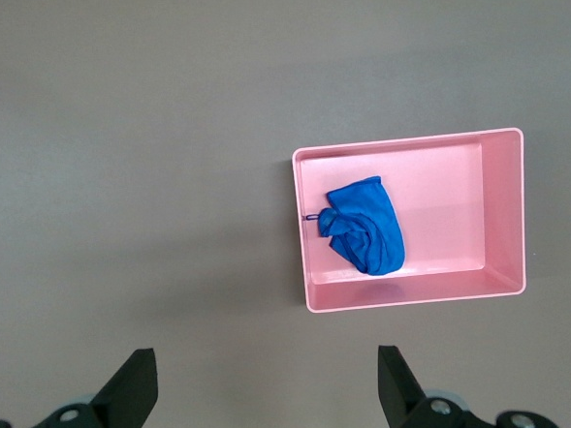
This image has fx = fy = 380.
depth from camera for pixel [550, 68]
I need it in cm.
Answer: Around 59.5 centimetres
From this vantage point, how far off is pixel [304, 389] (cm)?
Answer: Around 68.2 centimetres
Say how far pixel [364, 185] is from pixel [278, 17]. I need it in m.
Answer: Around 0.304 metres
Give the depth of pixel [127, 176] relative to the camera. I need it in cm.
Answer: Around 64.4 centimetres
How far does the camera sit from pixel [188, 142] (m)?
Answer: Around 0.633 metres
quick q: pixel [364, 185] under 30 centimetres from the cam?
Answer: No
